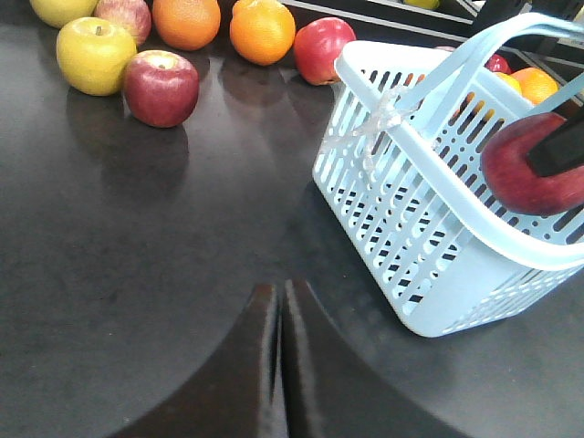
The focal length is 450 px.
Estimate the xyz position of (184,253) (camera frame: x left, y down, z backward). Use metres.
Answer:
(0.085, 0.048, -0.393)

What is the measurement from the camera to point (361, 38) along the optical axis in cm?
79.6

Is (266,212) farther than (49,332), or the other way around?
(266,212)

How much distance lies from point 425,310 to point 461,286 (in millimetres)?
44

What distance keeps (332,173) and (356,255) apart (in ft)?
0.282

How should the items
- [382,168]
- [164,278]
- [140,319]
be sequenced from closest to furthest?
[140,319]
[164,278]
[382,168]

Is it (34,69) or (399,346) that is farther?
(34,69)

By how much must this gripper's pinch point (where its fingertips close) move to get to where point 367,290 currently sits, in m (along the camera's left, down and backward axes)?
(-0.080, 0.057, -0.305)

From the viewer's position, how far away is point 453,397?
14.58 inches

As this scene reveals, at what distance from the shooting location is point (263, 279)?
398mm

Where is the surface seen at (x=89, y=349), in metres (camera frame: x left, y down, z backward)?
(0.130, 0.103, -0.309)

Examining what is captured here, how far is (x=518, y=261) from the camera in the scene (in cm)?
29.0

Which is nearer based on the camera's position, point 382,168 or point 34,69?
point 382,168

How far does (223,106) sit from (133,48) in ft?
0.416

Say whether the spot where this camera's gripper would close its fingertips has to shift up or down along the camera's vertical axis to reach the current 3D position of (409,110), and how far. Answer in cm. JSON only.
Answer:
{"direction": "up", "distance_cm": 9.7}

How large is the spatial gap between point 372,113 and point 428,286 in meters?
0.153

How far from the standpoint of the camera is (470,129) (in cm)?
51.0

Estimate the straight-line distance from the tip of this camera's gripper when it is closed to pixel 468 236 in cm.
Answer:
23.7

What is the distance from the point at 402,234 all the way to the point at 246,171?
197 mm

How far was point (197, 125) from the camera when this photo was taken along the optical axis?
21.19 inches

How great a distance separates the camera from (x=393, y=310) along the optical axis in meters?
0.417

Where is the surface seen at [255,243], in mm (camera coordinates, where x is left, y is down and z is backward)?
(25, 42, -427)

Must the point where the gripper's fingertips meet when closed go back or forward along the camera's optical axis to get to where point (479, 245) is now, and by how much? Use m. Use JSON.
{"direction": "forward", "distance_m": 0.193}

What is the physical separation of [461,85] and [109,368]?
303 mm

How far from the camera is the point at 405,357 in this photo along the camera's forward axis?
0.384 metres

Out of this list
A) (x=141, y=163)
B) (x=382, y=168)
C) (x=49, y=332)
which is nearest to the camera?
(x=49, y=332)

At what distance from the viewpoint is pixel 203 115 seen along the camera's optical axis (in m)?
0.557
